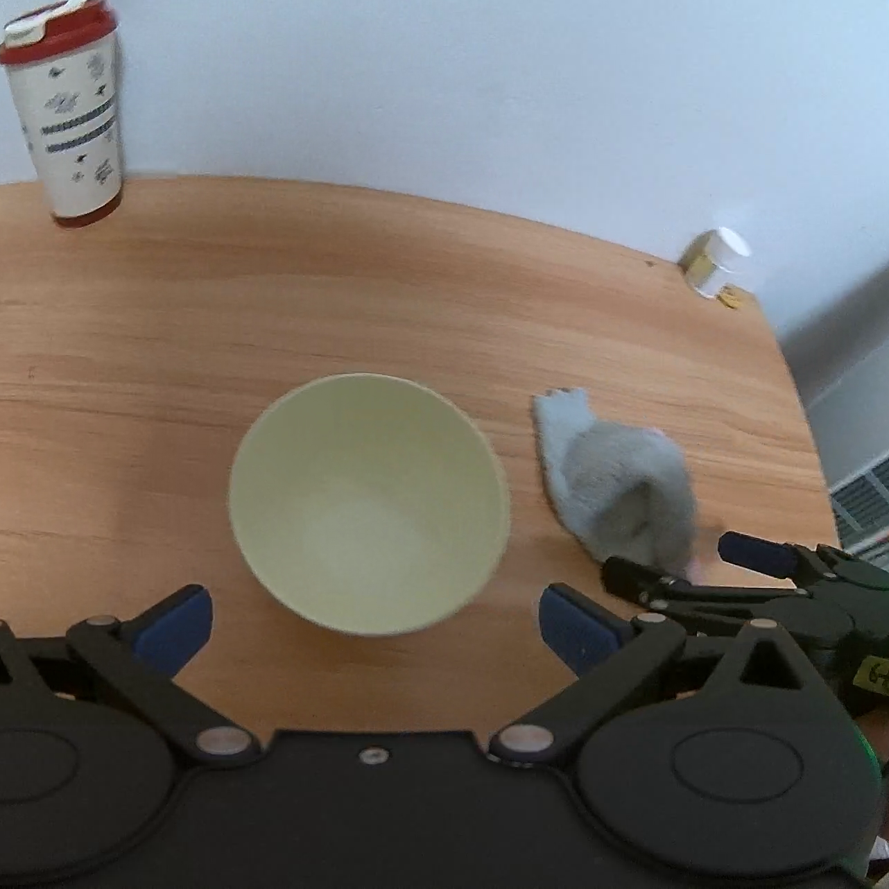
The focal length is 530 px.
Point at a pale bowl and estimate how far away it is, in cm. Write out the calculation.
Pixel: (370, 501)
Endpoints: (269, 405), (467, 603)
Size in pixels = √((467 - 269)² + (603 - 405)²) = 280 px
True size ≈ 11.7 cm
Distance = focal length · true size / size in pixels = 530 · 11.7 / 280 = 22.1 cm
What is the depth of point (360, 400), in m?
0.232
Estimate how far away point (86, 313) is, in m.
0.313
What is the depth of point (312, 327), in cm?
33.4
